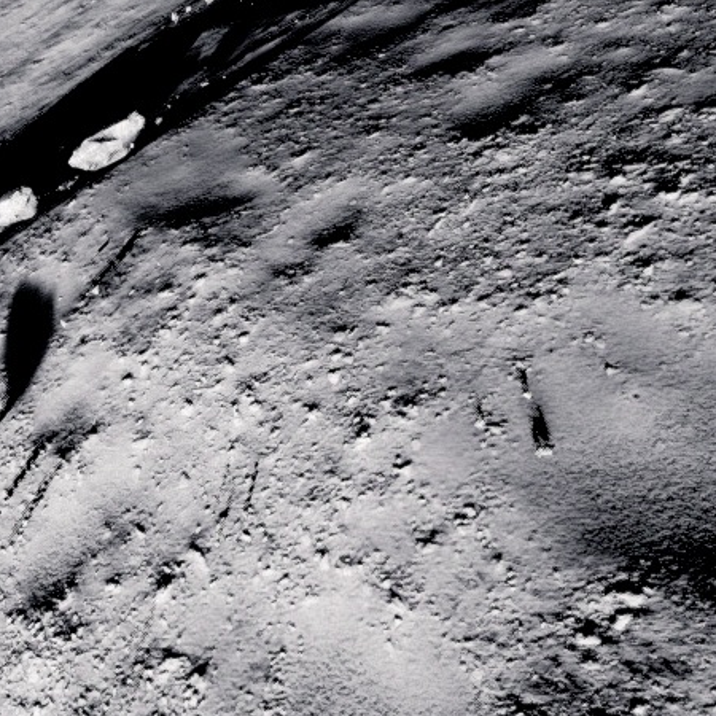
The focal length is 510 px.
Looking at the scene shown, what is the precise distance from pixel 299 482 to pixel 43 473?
6.71 ft

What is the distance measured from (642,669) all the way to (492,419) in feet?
3.60

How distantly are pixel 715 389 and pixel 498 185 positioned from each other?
1776mm

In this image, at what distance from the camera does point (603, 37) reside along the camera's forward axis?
13.0 feet

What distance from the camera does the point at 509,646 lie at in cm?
177

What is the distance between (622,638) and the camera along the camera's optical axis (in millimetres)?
1637

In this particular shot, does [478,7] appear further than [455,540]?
Yes

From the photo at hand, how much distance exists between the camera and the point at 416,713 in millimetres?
1794

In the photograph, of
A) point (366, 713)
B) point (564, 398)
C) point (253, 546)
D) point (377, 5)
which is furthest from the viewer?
point (377, 5)

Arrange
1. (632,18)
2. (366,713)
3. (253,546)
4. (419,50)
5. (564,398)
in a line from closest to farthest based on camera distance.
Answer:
(366,713)
(564,398)
(253,546)
(632,18)
(419,50)

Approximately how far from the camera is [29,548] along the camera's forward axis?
3.15 metres

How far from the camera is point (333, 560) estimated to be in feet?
7.33

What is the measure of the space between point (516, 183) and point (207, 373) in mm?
2205

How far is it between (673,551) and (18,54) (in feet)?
144

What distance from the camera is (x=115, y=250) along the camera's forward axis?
14.1 feet

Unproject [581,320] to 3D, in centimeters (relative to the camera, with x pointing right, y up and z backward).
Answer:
(108, 17, -246)

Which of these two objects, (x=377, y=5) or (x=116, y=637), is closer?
(x=116, y=637)

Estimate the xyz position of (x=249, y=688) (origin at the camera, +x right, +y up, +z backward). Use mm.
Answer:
(-484, -1472, -2121)

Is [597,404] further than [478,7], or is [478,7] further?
[478,7]

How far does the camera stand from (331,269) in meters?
3.26

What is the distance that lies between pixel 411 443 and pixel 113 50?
29.7 metres

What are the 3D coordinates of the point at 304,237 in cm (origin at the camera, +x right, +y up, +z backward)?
(-35, 78, -354)

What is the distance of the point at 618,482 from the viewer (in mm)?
1943
